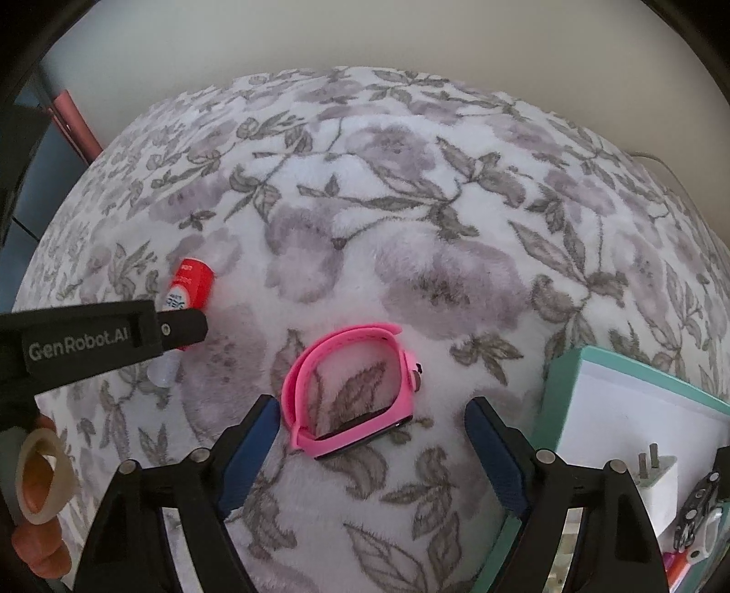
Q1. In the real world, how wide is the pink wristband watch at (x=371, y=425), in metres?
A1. 0.062 metres

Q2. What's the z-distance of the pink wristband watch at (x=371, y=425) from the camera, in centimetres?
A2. 10.4 centimetres

